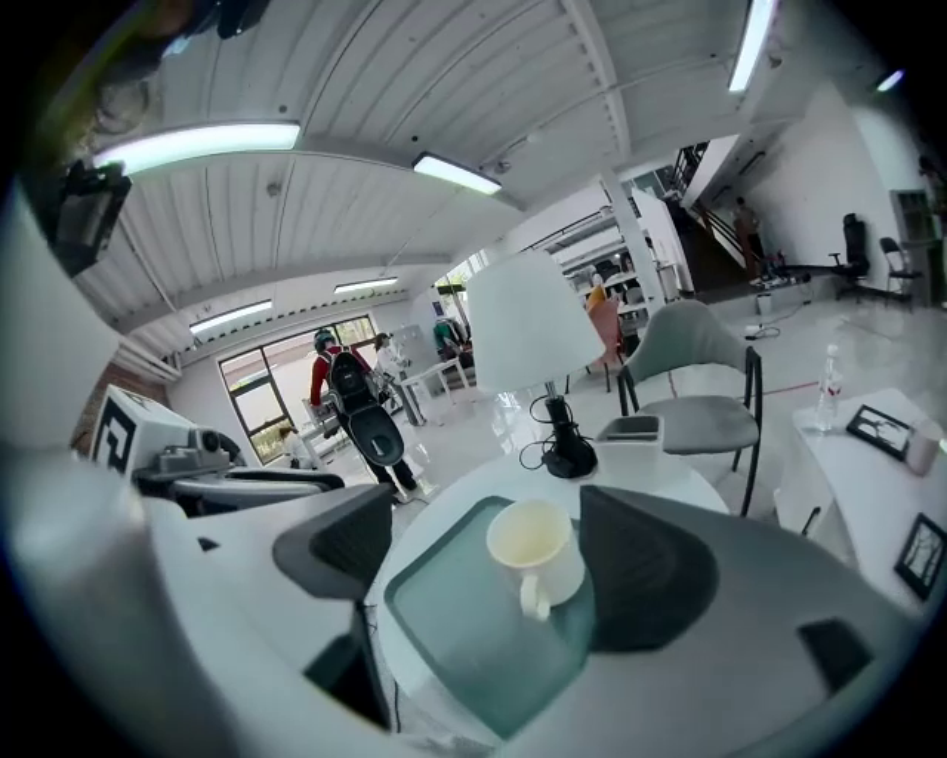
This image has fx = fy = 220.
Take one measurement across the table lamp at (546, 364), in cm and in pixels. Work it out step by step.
Real span ~ 15.6 cm
Opposite edges: (497, 392), (598, 337)
Span in the image = sqrt((598 - 497)**2 + (392 - 337)**2) = 115 px
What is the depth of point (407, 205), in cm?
235.1
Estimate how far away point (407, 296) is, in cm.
487.5
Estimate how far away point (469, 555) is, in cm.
27.2
